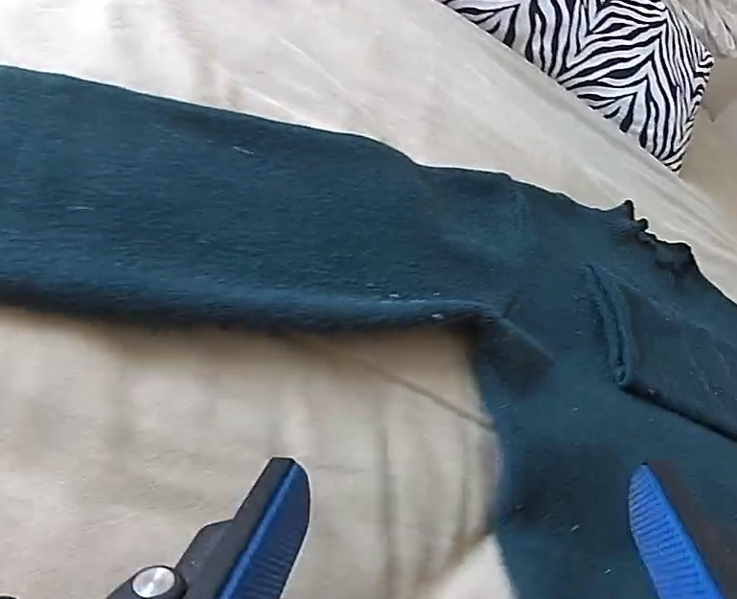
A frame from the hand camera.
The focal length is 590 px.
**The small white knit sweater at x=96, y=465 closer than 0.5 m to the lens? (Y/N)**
I can't spot any small white knit sweater.

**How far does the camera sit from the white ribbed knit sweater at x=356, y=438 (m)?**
I can't answer that: there isn't a white ribbed knit sweater in the photo.

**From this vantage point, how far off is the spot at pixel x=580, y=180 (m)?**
About 0.53 m.

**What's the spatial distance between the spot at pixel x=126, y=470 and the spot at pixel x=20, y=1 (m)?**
Estimated: 0.26 m.

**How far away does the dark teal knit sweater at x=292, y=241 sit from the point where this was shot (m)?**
About 0.24 m from the camera.

